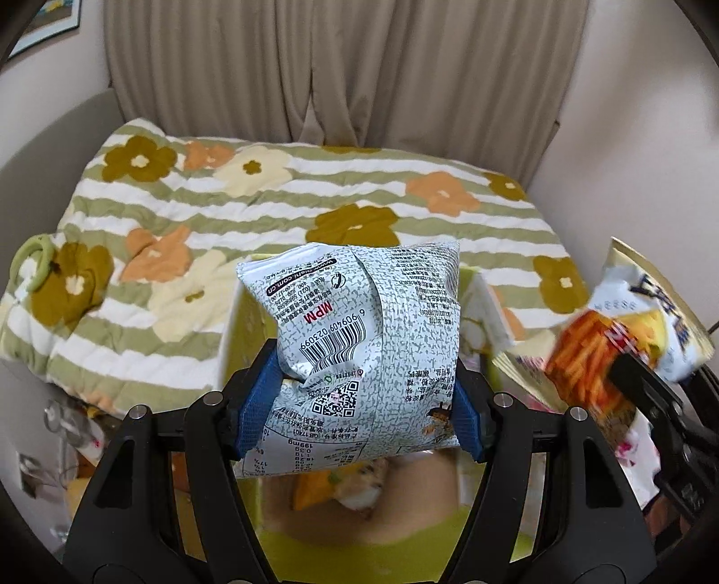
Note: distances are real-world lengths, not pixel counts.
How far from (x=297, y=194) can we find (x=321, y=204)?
0.093 m

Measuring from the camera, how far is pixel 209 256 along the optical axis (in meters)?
0.622

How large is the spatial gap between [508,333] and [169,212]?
2.905 ft

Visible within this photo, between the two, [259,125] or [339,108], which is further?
[259,125]

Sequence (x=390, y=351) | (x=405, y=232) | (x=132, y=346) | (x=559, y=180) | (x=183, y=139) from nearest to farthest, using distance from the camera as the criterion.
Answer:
(x=390, y=351), (x=132, y=346), (x=405, y=232), (x=183, y=139), (x=559, y=180)

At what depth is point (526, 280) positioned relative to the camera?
2.406 feet

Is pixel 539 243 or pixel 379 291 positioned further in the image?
pixel 539 243

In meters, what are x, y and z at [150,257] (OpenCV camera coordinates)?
(-0.546, -0.048, 0.575)

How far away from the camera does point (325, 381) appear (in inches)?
3.39

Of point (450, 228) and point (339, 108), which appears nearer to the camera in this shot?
point (450, 228)

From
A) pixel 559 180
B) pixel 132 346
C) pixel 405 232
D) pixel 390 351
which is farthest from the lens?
pixel 559 180

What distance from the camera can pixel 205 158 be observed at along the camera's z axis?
882 mm

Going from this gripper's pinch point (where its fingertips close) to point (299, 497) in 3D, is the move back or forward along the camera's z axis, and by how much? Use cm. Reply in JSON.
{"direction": "forward", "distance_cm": 2.3}

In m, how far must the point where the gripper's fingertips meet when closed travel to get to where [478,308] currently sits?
0.206

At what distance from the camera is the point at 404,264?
105 mm

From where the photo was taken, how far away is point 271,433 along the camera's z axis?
0.275ft

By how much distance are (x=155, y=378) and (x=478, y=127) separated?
1521 millimetres

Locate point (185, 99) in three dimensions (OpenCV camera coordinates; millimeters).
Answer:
(-793, -805, 885)

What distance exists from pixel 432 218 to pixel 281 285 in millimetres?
822

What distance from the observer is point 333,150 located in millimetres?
1019

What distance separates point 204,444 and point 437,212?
2.996ft

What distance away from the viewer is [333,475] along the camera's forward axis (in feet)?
0.550

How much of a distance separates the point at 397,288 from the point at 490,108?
1393mm

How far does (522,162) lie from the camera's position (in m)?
1.176

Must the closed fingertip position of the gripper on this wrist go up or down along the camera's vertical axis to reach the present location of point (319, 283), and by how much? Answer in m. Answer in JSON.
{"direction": "up", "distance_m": 0.032}

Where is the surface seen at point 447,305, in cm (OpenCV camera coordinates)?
(3.2, 1.1, 9.8)

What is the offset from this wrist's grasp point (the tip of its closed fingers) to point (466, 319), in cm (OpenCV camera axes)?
(12.5, 1.7, 17.5)
